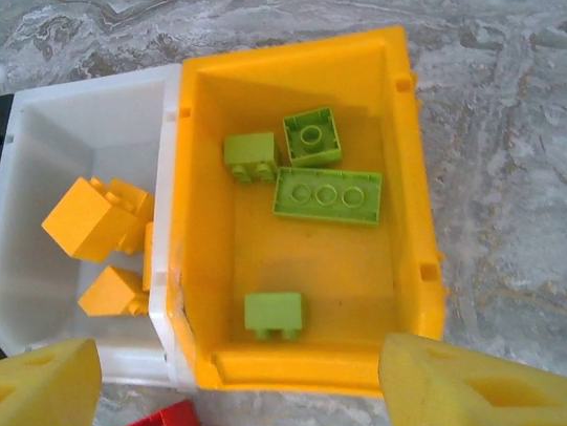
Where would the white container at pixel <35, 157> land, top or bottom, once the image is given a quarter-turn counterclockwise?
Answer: Bottom
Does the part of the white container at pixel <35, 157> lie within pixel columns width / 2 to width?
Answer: No
